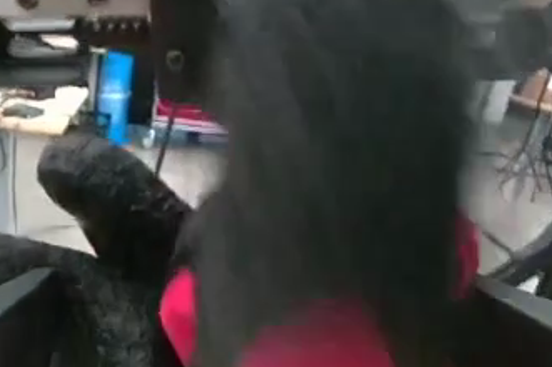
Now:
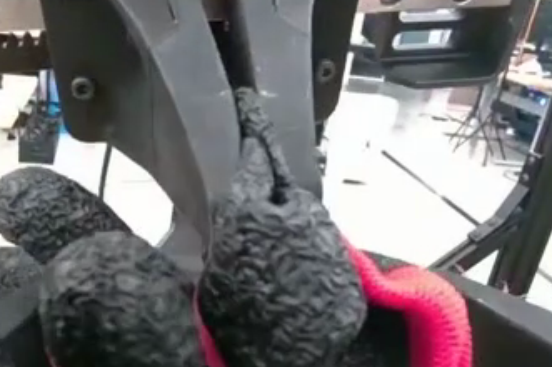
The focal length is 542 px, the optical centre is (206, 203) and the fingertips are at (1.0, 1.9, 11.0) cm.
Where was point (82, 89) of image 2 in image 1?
[177, 60]
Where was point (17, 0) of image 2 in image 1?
out of view
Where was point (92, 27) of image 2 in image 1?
[190, 8]
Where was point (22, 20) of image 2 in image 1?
[130, 4]
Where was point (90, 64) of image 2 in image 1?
[186, 38]
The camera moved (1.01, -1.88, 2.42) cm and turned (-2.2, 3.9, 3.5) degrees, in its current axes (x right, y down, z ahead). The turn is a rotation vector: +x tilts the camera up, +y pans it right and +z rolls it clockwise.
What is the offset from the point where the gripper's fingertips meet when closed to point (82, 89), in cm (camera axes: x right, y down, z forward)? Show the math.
Same point in image 1: (177, 60)
Lens distortion: small
Corrected for the turn = (177, 60) rotated by (2.2, -3.9, -3.5) degrees = (130, 40)
Disparity in y = 40 - 89 = -49 px
Pixels from centre = 40 - 203 = -163 px
Depth = (focal length * move down - pixels from centre * move ahead) / disparity = (542 * (-1.88) - (-163) * 2.42) / (-49) = (-1018.96 - (-394.46)) / (-49) = -624.5 / (-49) = 12.7 cm
Right of the camera = (x - centre x) * depth / focal length = (82 - 206) * 12.7 / 542 = -2.9 cm
Down from the camera = (y - centre y) * depth / focal length = (89 - 203) * 12.7 / 542 = -2.7 cm
Offset = (right, down, depth) - fingertips = (-2.9, -2.7, 12.7) - (1.0, 1.9, 11.0) = (-3.9, -4.6, 1.7) cm
Would the fingertips close on that exact spot? no
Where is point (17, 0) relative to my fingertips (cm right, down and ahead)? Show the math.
Same point in image 1: out of view, so can't triangulate
Estimated depth: about 12.3 cm
Right of the camera = (x - centre x) * depth / focal length = (17 - 206) * 12.3 / 542 = -4.3 cm
Down from the camera = (y - centre y) * depth / focal length = (0 - 203) * 12.3 / 542 = -4.6 cm
Offset = (right, down, depth) - fingertips = (-4.3, -4.6, 12.3) - (1.0, 1.9, 11.0) = (-5.3, -6.5, 1.3) cm
Would the fingertips close on that exact spot? no
